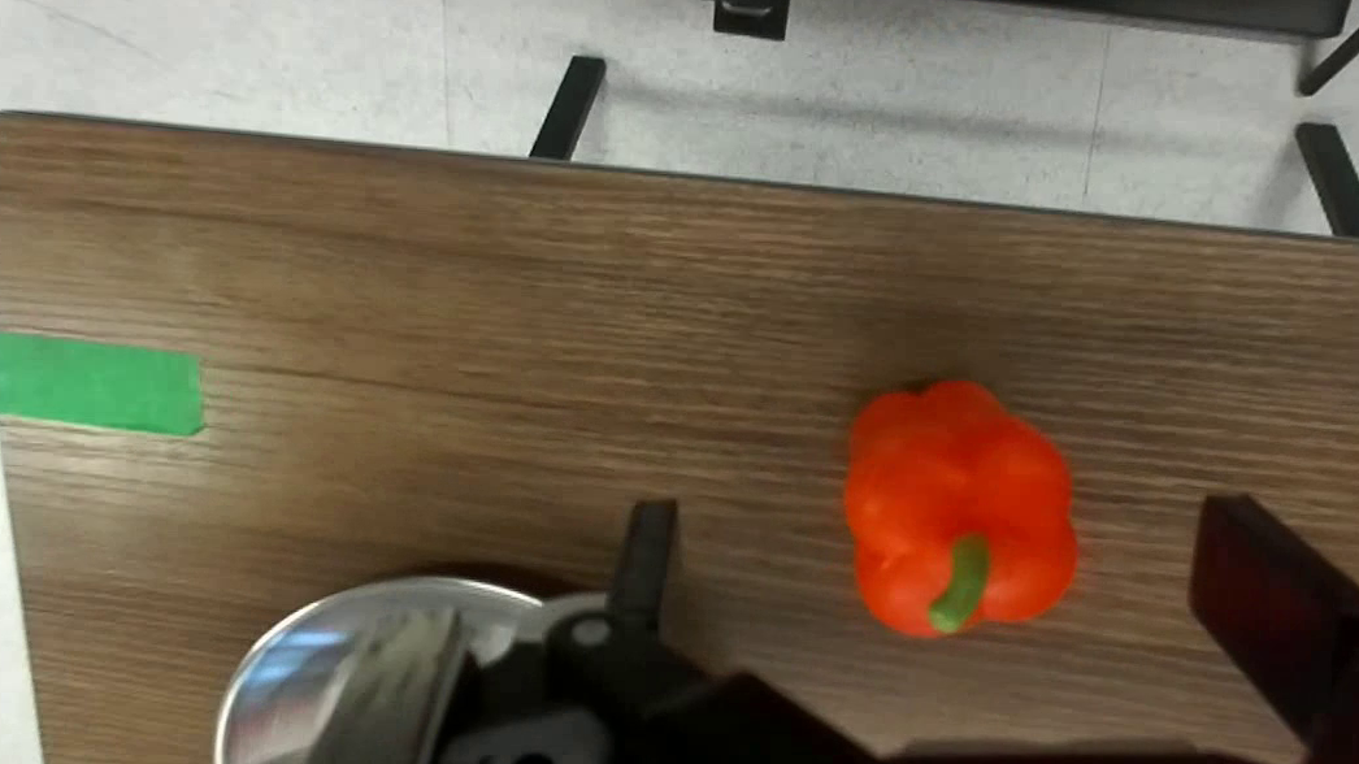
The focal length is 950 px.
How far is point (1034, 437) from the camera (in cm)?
18.9
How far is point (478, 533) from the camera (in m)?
0.260
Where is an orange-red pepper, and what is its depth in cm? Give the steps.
Pixel: (954, 485)
Edges: (846, 523), (1072, 488)
Apparent size = √((1072 - 846)² + (523 - 488)²) = 229 px
Actual size ≈ 4.5 cm
Distance = focal length × actual size / apparent size = 950 × 4.5 / 229 = 18.7 cm
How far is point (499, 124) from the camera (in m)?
0.904
